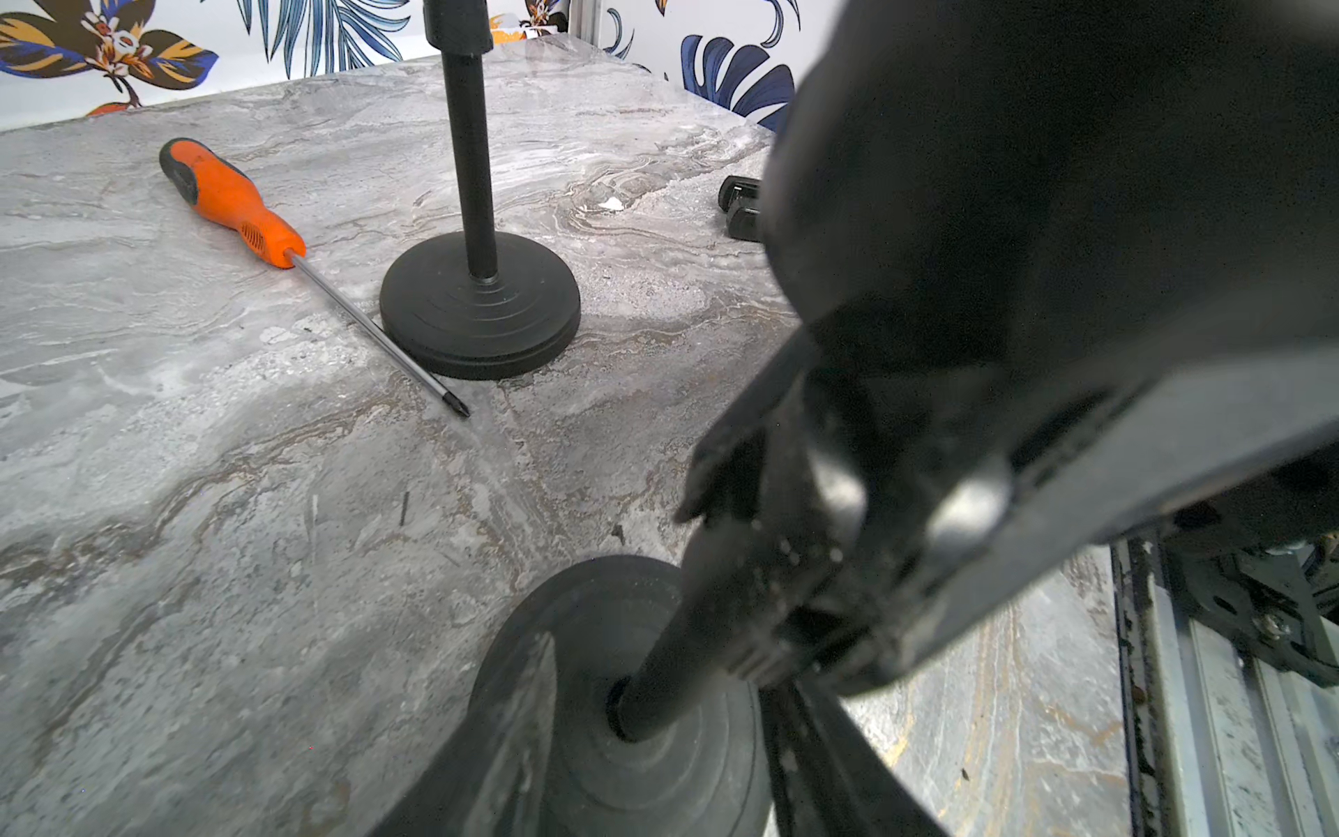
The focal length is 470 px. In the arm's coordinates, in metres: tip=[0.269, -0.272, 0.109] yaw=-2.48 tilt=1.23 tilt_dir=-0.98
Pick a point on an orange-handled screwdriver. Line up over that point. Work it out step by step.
Orange-handled screwdriver: at (206, 178)
Where the gripper would land: (616, 734)
Gap right in the picture ≈ -0.251 m
Gap up in the picture ≈ 0.238 m
Picture right, in the arm's axes = (cos(yaw), sin(yaw)) = (cos(-2.48), sin(-2.48)) = (-0.789, -0.614)
Picture up, in the arm's axes = (-sin(yaw), cos(yaw)) = (0.614, -0.789)
Move = gap right × picture right + gap up × picture up = -0.251 × (-0.789, -0.614) + 0.238 × (0.614, -0.789) = (0.344, -0.034) m
Target = tip + move = (0.269, -0.272) + (0.344, -0.034) = (0.613, -0.306) m
Length of the move = √(0.344² + (-0.034)²) = 0.346 m
Lined up before moving (within 0.02 m)? 0.346 ≥ 0.02, so no
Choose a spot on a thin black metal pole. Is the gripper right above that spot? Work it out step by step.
Thin black metal pole: at (462, 68)
Where the gripper would land: (616, 734)
Gap right in the picture ≈ -0.088 m
Gap up in the picture ≈ 0.194 m
Picture right, in the arm's axes = (cos(yaw), sin(yaw)) = (cos(-2.48), sin(-2.48)) = (-0.789, -0.614)
Picture up, in the arm's axes = (-sin(yaw), cos(yaw)) = (0.614, -0.789)
Move = gap right × picture right + gap up × picture up = -0.088 × (-0.789, -0.614) + 0.194 × (0.614, -0.789) = (0.189, -0.099) m
Target = tip + move = (0.269, -0.272) + (0.189, -0.099) = (0.458, -0.371) m
Length of the move = √(0.189² + (-0.099)²) = 0.213 m
Lined up (within 0.02 m)? 0.213 ≥ 0.02, so no
